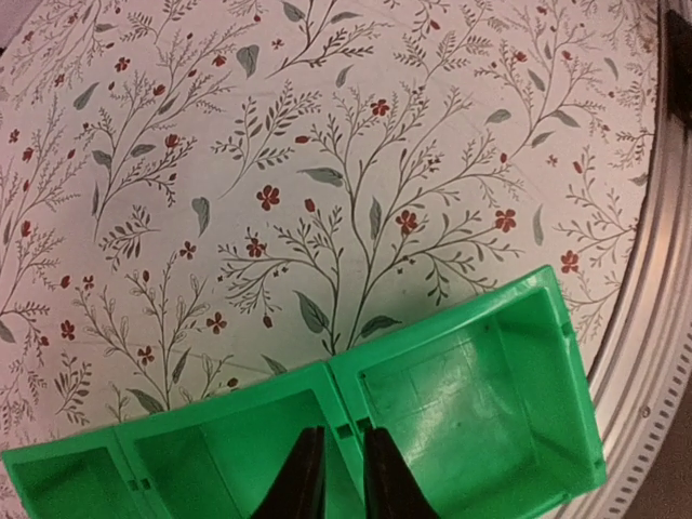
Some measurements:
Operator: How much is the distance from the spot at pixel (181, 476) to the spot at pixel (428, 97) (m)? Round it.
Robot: 0.31 m.
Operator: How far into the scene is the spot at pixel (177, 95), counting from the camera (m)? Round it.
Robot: 0.26 m.
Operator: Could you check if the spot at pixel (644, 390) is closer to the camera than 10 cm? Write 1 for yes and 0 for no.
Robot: 0
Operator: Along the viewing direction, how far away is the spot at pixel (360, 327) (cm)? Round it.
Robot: 24 cm.
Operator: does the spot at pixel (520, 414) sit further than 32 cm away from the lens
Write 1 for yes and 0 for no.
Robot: 0
